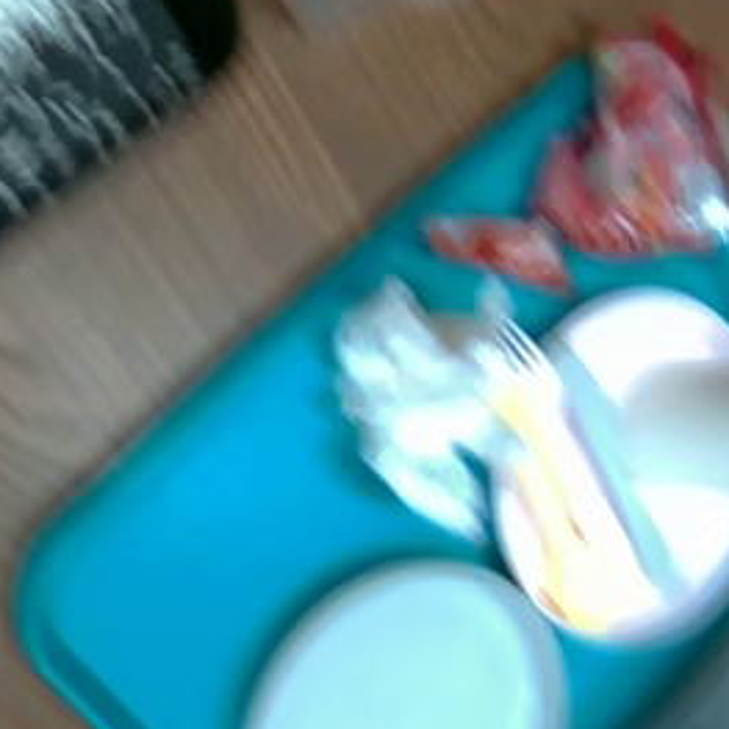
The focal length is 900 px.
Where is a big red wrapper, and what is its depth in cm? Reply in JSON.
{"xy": [630, 189], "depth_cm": 43.8}
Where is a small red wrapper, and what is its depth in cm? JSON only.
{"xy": [508, 245], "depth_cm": 42.2}
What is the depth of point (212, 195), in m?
0.392
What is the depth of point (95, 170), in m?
0.371
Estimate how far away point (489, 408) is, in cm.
39.4
